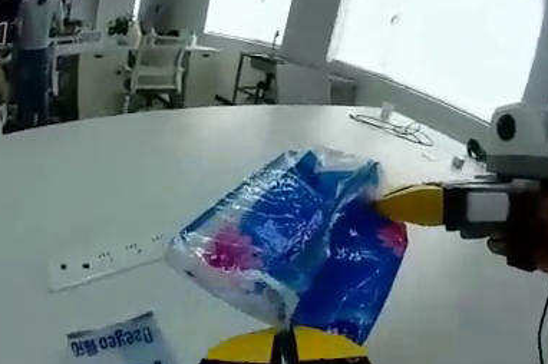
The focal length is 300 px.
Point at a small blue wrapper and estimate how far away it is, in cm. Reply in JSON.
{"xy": [294, 248], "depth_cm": 13.9}
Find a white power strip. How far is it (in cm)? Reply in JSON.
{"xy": [83, 265], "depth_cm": 31.9}
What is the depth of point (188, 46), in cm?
271.8
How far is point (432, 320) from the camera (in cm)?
36.9
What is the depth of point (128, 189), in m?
0.487
